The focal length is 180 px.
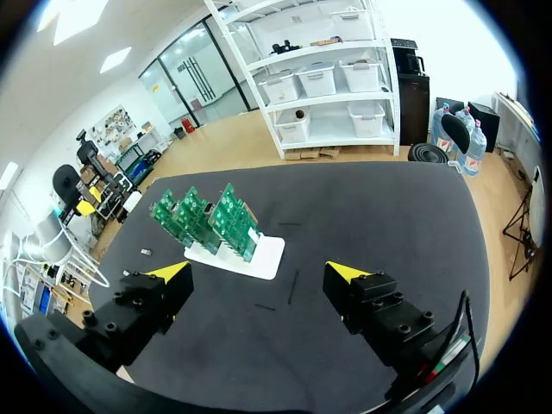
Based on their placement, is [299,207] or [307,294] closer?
[307,294]

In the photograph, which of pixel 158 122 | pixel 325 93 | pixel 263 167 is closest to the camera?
pixel 263 167

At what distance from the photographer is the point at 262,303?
0.25 metres

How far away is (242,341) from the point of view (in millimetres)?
215

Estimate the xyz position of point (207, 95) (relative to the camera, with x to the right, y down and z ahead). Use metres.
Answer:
(-1.211, -2.256, 3.283)

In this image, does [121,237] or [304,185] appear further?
[121,237]

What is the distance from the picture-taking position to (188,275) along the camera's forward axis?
0.309 ft

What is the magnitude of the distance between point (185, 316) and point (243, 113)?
3.66 meters

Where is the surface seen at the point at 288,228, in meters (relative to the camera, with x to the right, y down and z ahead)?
(0.045, 0.052, 0.335)

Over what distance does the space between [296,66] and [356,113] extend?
75.2cm

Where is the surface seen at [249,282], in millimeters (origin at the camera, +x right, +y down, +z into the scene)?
(-25, 139, 287)

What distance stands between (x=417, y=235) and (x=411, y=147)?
968mm

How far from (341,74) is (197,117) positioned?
358.9 centimetres

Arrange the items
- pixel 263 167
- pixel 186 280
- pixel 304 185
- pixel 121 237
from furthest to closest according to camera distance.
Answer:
pixel 121 237, pixel 263 167, pixel 304 185, pixel 186 280

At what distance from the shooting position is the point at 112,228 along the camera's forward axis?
7.446ft

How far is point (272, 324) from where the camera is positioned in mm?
223

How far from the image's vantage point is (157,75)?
9.846 ft

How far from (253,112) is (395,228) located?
134.82 inches

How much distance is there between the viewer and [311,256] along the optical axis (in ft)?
0.92

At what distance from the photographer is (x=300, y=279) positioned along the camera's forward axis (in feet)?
0.85

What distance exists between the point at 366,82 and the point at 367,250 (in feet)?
4.28

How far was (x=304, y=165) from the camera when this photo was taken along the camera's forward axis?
44.1 cm

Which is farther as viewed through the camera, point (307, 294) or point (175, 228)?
point (175, 228)
